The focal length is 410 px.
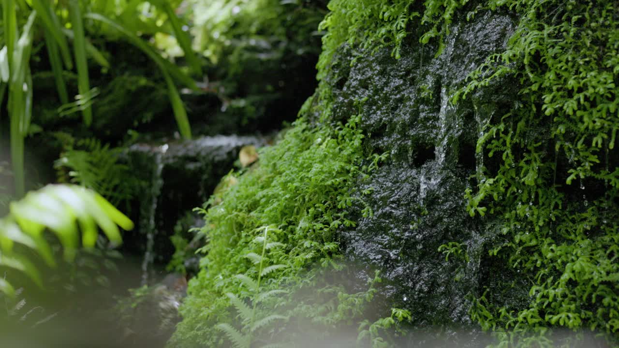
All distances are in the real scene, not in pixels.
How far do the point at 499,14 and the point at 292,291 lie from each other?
1686 mm

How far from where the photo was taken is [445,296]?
75.1 inches

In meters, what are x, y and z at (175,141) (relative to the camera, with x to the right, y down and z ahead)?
(-1.60, -0.38, 4.84)

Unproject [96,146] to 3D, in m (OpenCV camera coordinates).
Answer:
(-2.51, -0.32, 4.78)

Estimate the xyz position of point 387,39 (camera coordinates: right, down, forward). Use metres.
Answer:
(0.45, -0.78, 2.37)

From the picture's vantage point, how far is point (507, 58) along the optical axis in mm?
1811

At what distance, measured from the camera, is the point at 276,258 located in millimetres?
2195

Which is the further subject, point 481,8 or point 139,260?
point 139,260

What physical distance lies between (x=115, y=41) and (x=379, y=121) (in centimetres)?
418

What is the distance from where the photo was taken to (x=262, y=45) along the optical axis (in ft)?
16.7

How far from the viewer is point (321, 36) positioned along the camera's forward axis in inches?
185

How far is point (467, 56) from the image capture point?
2.01 metres

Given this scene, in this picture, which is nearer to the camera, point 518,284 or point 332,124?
point 518,284

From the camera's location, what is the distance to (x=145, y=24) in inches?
192

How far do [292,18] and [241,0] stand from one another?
905mm

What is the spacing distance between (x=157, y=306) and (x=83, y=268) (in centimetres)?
99

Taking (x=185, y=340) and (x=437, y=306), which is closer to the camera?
(x=437, y=306)

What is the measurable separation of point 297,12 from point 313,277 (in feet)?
12.1

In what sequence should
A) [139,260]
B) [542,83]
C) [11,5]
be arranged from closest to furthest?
[542,83] → [11,5] → [139,260]

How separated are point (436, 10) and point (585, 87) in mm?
845

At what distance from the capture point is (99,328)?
333 cm

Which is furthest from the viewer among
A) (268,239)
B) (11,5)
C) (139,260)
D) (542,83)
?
(139,260)

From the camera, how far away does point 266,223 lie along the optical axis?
236cm
